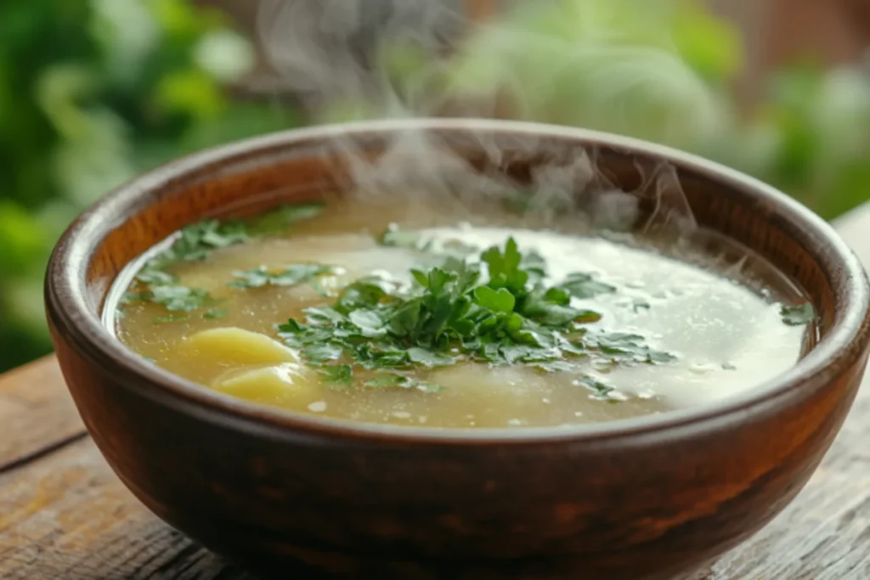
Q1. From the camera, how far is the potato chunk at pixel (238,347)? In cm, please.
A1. approximately 33.5 centimetres

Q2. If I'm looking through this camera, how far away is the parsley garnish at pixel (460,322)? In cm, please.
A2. approximately 33.7 centimetres

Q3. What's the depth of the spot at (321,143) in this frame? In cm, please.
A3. approximately 40.2 centimetres

